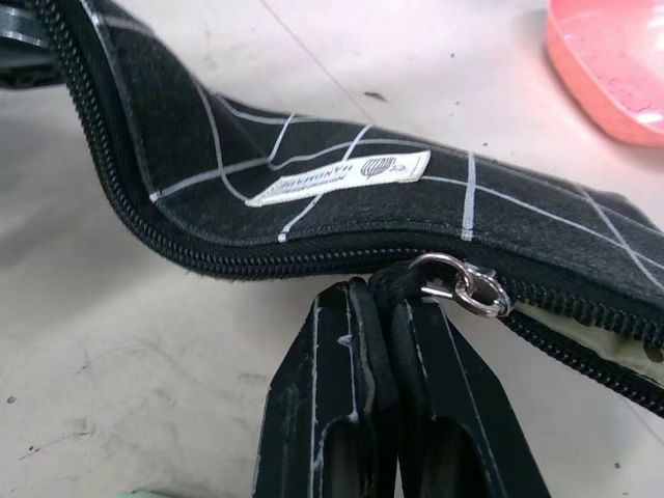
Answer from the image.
<question>Which object has the greater depth, point (38, 430) or point (645, 91)?</question>
<answer>Point (645, 91) is more distant.</answer>
<question>Find the distance between point (273, 233) and the small white label near (342, 174). Use centimeters.</question>
<answer>Close to 2.7 centimeters.</answer>
<question>camera to point (273, 233) distance pls
Use centimeters.</question>
<answer>Looks like 9.2 centimeters.</answer>
<question>How distant is point (590, 34) from point (232, 255) (centimeters)?</question>
<answer>Around 33.0 centimeters.</answer>
<question>Report the depth value at the small white label near (342, 174). Use centimeters.</question>
<answer>10.6 centimeters, roughly.</answer>
<question>How far would I have to move to get from point (183, 459) to point (38, 430) in a straight line (centimeters)?</question>
<answer>Straight line: 4.8 centimeters.</answer>
